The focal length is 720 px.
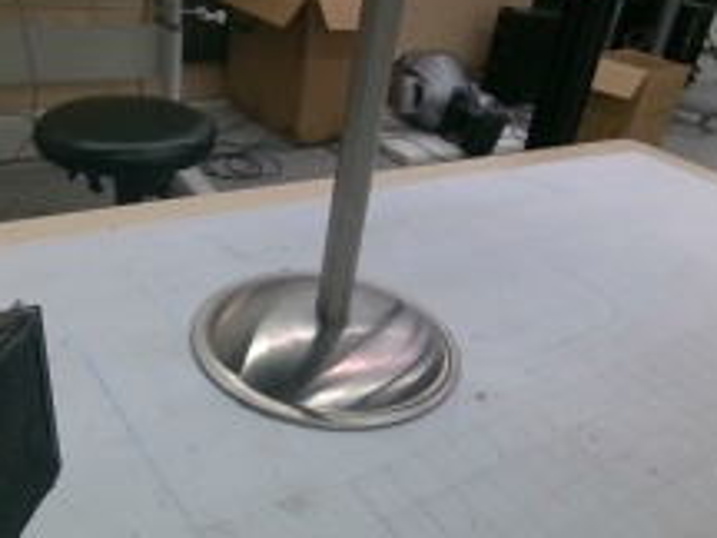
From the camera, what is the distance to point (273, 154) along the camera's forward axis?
2.438 metres

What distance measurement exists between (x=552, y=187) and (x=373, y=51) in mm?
397

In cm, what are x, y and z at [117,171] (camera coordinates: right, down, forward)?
(-39.2, -15.9, 115.7)

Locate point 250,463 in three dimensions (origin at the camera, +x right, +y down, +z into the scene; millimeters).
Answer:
(-47, 85, 310)

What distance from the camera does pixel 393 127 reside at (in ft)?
9.105

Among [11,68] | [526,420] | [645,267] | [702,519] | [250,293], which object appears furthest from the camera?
[11,68]

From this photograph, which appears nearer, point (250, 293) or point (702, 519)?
point (702, 519)

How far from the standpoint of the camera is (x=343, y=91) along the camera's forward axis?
8.298ft

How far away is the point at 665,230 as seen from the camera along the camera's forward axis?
2.053ft

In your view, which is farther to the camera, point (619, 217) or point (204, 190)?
point (204, 190)

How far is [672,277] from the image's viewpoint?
0.548 meters

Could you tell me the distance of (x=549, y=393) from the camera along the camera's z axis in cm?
39.1

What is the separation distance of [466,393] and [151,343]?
16.9 centimetres

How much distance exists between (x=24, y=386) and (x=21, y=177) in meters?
2.155

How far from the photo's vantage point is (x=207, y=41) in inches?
106.52

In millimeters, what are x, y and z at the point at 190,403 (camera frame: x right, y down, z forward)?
(-80, 64, 338)

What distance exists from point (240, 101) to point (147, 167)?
166.3cm

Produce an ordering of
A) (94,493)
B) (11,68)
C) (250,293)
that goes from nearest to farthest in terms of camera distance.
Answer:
1. (94,493)
2. (250,293)
3. (11,68)

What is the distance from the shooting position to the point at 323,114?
99.60 inches

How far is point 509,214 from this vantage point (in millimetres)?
608

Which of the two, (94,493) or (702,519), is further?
(702,519)

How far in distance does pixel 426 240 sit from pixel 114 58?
5.876 feet

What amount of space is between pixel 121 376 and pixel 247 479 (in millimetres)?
92
